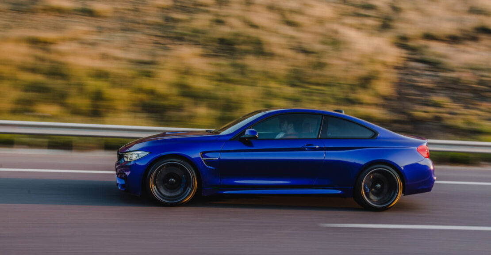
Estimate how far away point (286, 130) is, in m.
5.965
